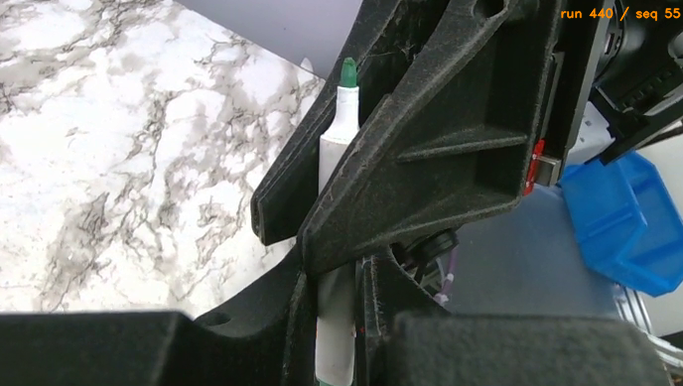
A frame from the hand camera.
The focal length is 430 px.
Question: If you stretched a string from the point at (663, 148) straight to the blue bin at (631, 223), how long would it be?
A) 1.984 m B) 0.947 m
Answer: A

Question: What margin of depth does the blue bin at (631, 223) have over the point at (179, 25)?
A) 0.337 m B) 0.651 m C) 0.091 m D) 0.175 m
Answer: C

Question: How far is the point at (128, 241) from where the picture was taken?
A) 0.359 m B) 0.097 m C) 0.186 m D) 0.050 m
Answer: A

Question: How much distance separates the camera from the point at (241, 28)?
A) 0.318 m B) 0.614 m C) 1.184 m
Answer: B

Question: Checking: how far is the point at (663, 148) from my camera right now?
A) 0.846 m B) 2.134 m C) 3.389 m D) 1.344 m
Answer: B

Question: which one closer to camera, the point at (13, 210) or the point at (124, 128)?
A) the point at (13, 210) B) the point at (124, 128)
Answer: A

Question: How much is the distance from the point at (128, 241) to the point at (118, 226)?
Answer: 0.015 m

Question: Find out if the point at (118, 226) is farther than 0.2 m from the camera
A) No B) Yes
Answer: B

